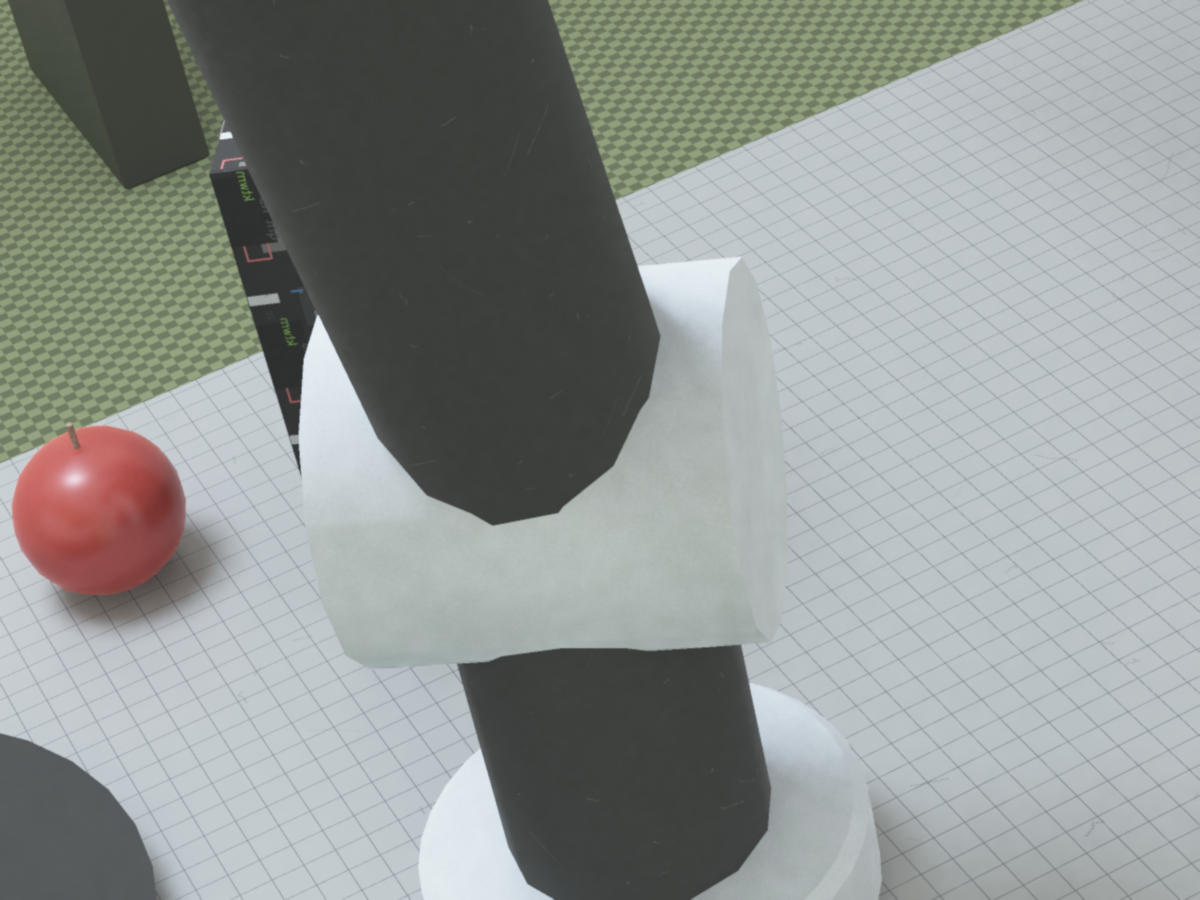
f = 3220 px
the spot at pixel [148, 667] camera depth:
44 inches
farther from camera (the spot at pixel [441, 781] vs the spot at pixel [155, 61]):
the spot at pixel [155, 61]
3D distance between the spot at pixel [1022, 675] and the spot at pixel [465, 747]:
7 inches
